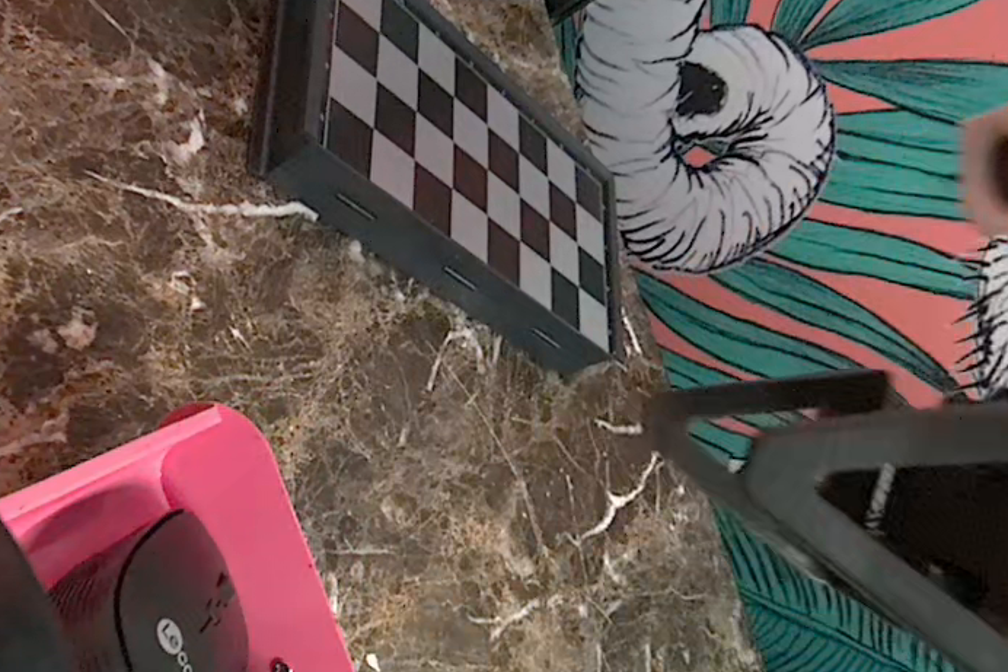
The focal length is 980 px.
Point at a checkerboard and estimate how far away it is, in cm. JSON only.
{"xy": [410, 143], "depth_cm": 47.0}
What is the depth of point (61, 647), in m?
0.123
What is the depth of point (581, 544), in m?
0.558
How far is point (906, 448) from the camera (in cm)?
19.3
